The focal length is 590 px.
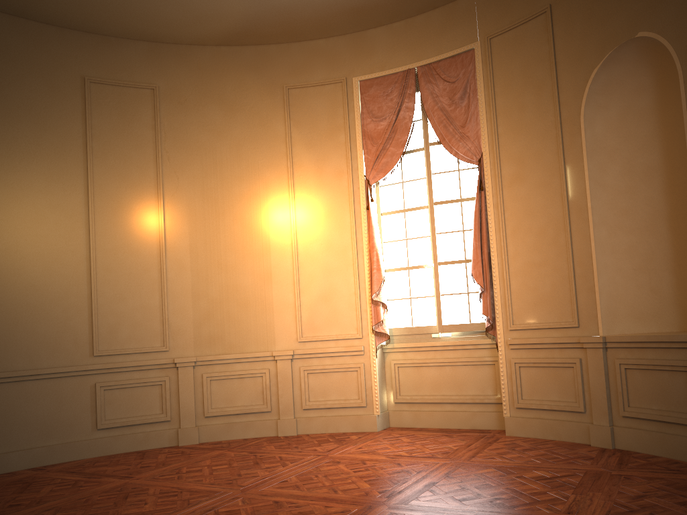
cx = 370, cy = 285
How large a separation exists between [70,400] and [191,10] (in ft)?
12.9

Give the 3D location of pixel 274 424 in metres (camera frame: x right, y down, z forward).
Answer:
(-1.01, 1.47, 6.25)

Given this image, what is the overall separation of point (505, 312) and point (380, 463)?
1.85 meters

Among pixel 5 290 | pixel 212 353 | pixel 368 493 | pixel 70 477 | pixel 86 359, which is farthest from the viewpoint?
pixel 212 353

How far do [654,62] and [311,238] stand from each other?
3575mm

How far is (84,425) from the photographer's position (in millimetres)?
5733

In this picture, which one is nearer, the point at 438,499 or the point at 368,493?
the point at 438,499

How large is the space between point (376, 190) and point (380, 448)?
2777 mm

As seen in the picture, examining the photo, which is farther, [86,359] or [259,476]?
[86,359]

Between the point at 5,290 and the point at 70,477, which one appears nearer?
the point at 70,477

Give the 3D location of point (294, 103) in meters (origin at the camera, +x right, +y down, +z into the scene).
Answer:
(-0.84, -1.99, 6.52)

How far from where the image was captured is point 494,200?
5630 mm

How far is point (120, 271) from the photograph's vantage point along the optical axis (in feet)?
19.8

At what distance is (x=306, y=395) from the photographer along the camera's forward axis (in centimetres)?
629

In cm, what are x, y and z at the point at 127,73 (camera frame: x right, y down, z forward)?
(-254, -221, 623)

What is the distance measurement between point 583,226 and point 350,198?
246cm

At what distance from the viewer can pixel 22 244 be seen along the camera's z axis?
5548mm

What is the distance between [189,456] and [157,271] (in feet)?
6.37

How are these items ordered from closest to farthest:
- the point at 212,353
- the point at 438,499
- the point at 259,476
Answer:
the point at 438,499, the point at 259,476, the point at 212,353

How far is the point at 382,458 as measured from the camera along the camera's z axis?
16.0 ft

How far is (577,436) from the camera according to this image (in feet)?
16.3

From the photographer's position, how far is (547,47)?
5.22 m

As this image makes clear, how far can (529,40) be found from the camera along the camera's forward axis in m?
5.37
